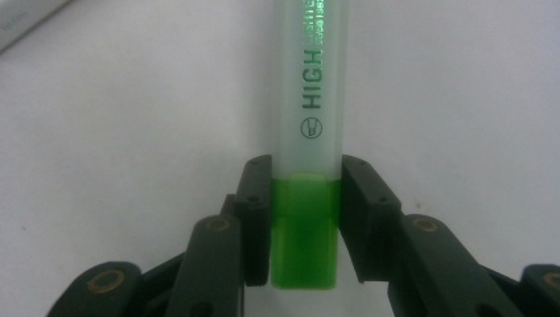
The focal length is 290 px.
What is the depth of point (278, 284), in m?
0.086
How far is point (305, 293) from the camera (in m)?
0.127
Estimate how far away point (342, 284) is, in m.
0.128
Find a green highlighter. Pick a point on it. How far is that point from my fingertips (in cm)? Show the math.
Where the fingertips would meet: pixel (302, 180), depth ~ 11.2 cm
Green highlighter: pixel (312, 20), depth ~ 7.7 cm
Forward = object depth - fingertip depth = 7.7 - 11.2 = -3.5 cm
Right of the fingertips ~ 0.0 cm
Down from the fingertips ~ -4.6 cm
Straight-line distance = sqrt(forward**2 + right**2 + down**2) = sqrt((-3.5)**2 + 0.0**2 + (-4.6)**2) = 5.8 cm
